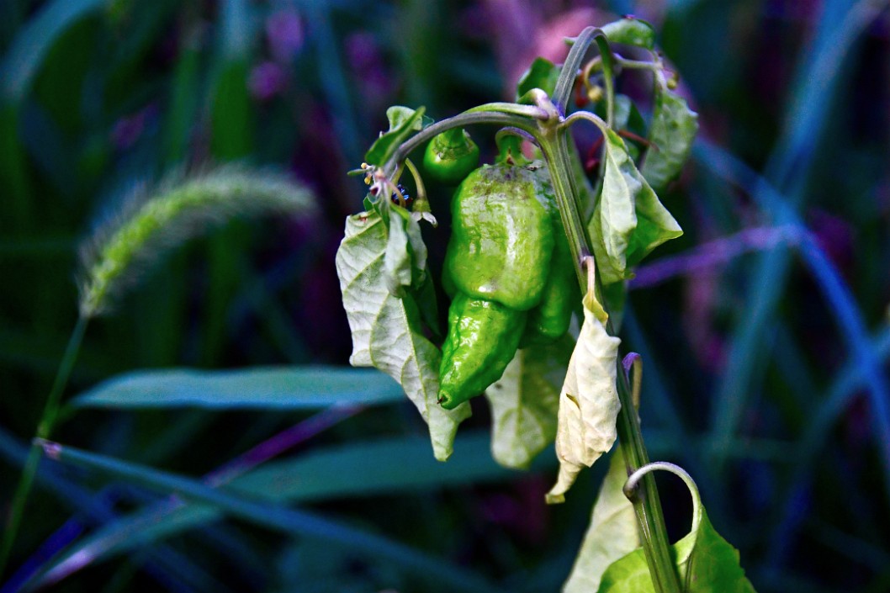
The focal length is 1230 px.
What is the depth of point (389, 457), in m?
0.52
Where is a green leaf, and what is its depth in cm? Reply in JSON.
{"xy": [243, 389], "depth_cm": 43.3}
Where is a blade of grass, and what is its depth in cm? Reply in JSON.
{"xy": [302, 488], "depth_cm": 50.3}
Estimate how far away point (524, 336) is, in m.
0.31
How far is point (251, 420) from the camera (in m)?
0.67
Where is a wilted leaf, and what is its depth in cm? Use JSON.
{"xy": [392, 328], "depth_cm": 30.5}
